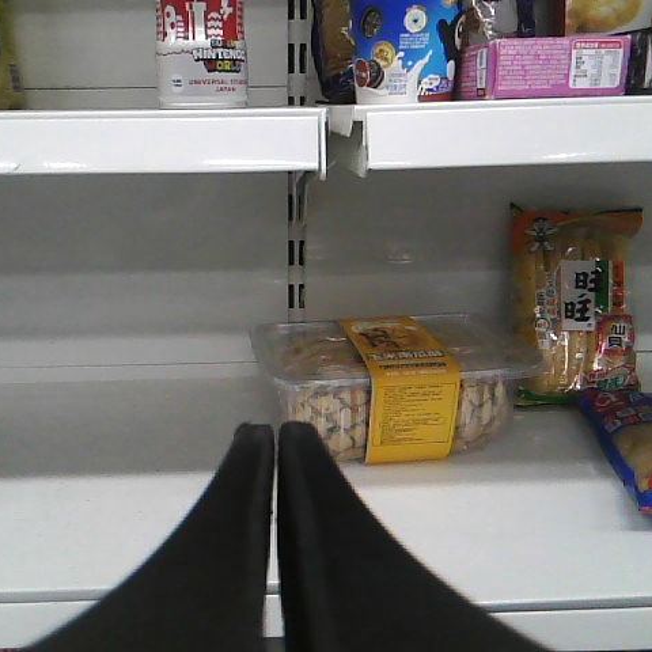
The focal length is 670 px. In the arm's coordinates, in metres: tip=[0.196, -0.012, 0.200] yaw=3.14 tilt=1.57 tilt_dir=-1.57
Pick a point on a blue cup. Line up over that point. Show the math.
Blue cup: at (404, 46)
Where the gripper would land: below the image
Gap right in the image ≈ 0.088 m
Gap up in the image ≈ 0.378 m
Image right, in the arm's axes = (cos(yaw), sin(yaw)) = (cos(3.14), sin(3.14)) = (-1.000, 0.002)
Image up, in the arm's axes = (-sin(yaw), cos(yaw)) = (-0.002, -1.000)
Move = gap right * image right + gap up * image up = 0.088 * (-1.000, 0.002) + 0.378 * (-0.002, -1.000) = (-0.089, -0.378) m
Goal = tip + move = (0.196, -0.012) + (-0.089, -0.378) = (0.107, -0.390) m
Length of the move = sqrt((-0.089)^2 + (-0.378)^2) = 0.388 m
Lined up to begin with (within 0.02 m)? 0.388 >= 0.02, so no
